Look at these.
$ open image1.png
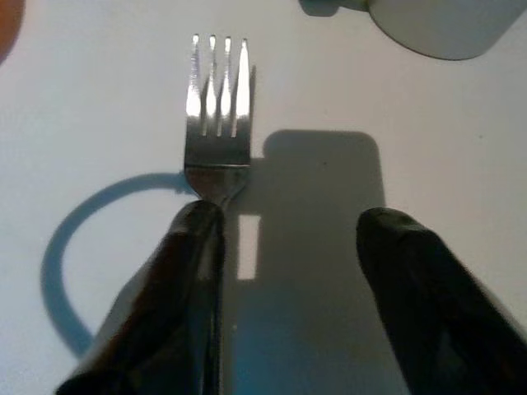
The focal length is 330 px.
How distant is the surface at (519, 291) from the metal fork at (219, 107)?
13.3 cm
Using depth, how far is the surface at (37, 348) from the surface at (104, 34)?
13.5 cm
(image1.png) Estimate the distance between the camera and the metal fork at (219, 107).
13.8 cm
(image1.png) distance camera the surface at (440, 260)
6.9 cm
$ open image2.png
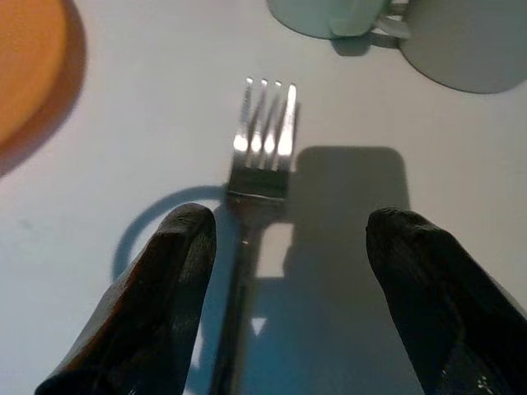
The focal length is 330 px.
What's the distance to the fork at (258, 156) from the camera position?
15.7 cm
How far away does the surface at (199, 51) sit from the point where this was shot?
19.4 cm
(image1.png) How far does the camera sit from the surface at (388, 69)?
17.1 cm
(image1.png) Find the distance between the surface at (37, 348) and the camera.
9.8 cm
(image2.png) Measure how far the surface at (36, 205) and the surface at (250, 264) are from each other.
9.3 cm
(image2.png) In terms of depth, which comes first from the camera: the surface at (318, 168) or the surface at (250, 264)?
the surface at (250, 264)
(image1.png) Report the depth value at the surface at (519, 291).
12.1 cm
